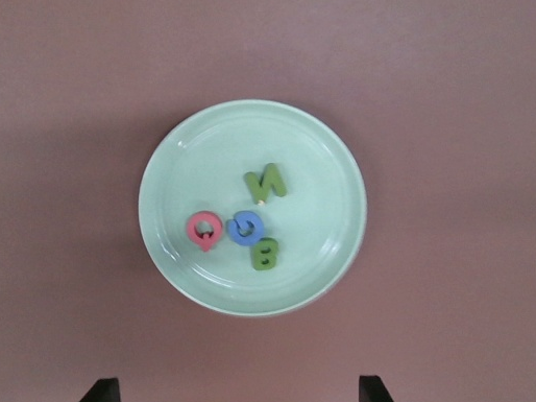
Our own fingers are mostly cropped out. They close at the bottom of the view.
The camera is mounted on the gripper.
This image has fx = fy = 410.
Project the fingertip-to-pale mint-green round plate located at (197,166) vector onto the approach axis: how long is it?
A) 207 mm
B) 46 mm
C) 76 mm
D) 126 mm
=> A
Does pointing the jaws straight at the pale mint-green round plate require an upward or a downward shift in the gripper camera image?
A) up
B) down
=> A
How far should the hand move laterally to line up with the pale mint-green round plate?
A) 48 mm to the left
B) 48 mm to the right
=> A
